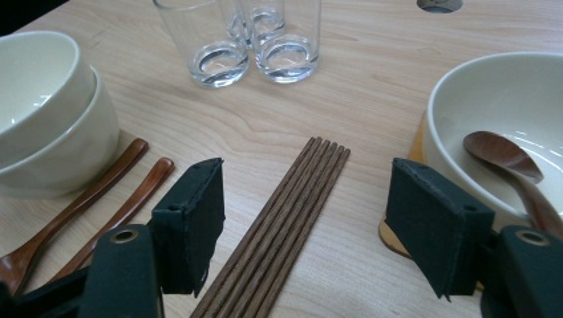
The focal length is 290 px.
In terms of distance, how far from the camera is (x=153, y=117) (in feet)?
0.93

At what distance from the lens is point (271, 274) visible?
0.18 m

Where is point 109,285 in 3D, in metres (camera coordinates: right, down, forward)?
(-0.031, 0.023, 0.051)

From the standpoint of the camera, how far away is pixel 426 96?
0.25 meters

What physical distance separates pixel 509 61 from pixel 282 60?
170 millimetres

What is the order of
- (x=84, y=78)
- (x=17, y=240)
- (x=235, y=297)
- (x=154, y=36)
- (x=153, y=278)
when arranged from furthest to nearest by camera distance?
(x=154, y=36) > (x=17, y=240) > (x=84, y=78) > (x=235, y=297) > (x=153, y=278)

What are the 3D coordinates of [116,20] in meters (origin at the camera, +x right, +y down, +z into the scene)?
(-0.239, -0.202, 0.417)

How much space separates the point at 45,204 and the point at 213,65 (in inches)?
7.34

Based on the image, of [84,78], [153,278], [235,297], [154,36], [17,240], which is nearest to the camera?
[153,278]

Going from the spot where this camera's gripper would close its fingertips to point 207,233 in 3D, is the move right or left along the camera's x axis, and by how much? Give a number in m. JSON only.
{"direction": "left", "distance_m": 0.029}

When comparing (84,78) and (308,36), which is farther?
(308,36)

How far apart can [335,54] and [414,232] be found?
255mm

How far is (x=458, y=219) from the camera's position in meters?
0.07

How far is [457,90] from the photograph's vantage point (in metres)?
0.17

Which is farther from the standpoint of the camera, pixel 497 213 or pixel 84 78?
pixel 84 78

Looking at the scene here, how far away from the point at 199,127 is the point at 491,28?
0.32 m

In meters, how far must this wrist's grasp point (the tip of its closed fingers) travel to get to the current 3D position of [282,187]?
0.10

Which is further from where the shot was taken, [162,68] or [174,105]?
[162,68]

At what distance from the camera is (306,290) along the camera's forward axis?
0.568 ft

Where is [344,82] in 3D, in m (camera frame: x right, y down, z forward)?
(0.062, -0.073, 0.277)

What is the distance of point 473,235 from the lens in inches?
2.65

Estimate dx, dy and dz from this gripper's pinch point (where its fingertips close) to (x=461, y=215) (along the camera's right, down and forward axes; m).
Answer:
(0.033, 0.007, -0.045)

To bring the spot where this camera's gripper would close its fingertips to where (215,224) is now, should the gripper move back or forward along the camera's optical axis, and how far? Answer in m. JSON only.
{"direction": "back", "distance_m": 0.023}

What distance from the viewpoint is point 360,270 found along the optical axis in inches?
6.92

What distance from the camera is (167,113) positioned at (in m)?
0.28

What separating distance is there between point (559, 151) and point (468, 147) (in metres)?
0.06

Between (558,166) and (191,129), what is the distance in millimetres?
272
